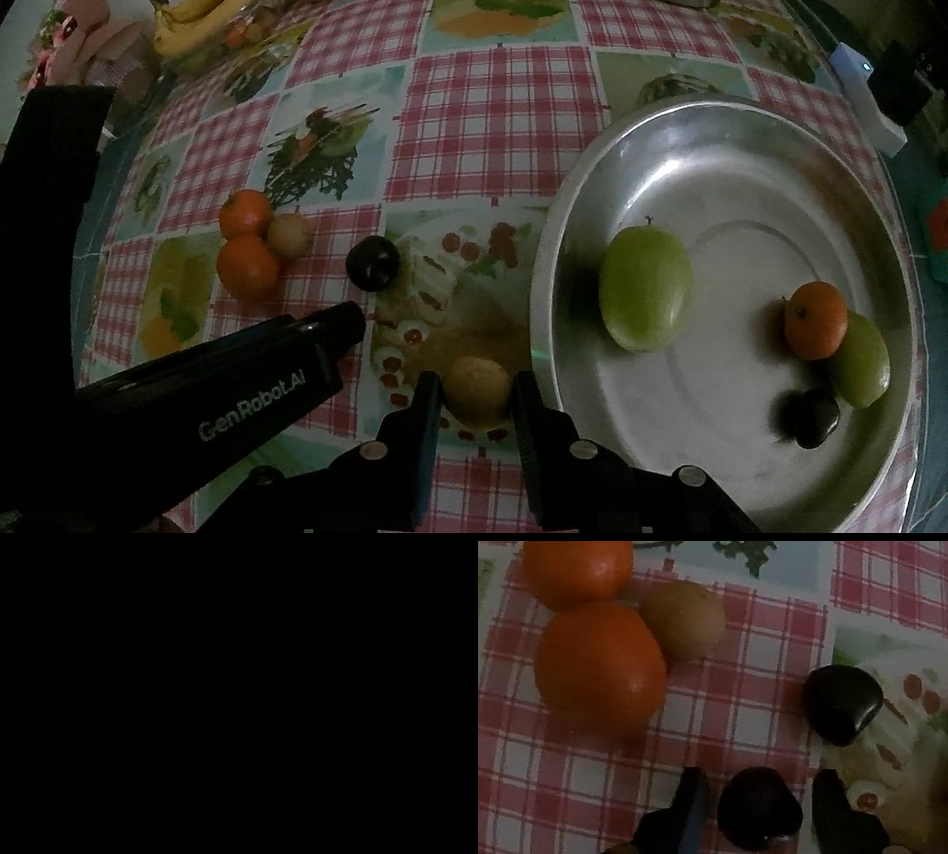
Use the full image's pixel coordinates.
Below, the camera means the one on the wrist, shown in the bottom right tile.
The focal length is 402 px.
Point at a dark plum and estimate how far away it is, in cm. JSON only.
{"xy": [760, 808], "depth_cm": 11.4}
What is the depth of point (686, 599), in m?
0.118
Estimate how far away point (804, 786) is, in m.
0.138
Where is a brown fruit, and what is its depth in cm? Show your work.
Position in the image: (683, 621)
Endpoints: (665, 581), (709, 656)
Span in the image = sqrt((709 - 665)**2 + (656 - 581)**2) = 87 px
True span ~ 2.7 cm
Depth = focal length * true span / span in the image = 402 * 2.7 / 87 = 12.5 cm
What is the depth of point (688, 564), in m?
0.143
